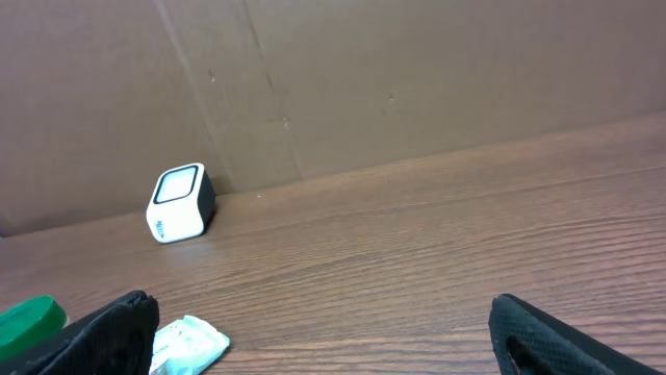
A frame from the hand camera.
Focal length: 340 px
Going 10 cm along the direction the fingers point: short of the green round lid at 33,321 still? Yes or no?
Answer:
yes
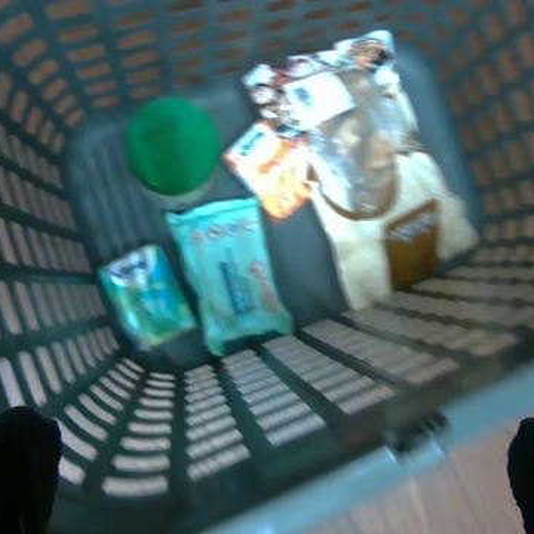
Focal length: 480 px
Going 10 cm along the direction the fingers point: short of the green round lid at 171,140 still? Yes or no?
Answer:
yes
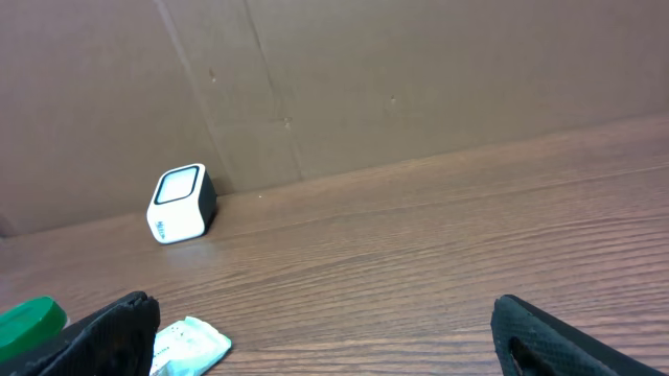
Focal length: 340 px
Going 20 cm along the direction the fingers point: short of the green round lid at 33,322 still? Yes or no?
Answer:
no
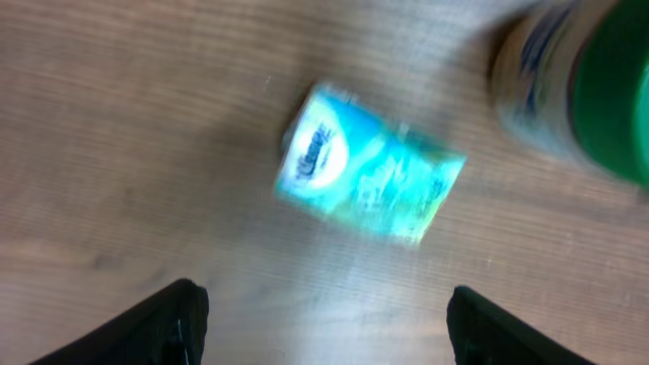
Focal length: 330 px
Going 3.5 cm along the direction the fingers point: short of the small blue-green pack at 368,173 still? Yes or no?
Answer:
yes
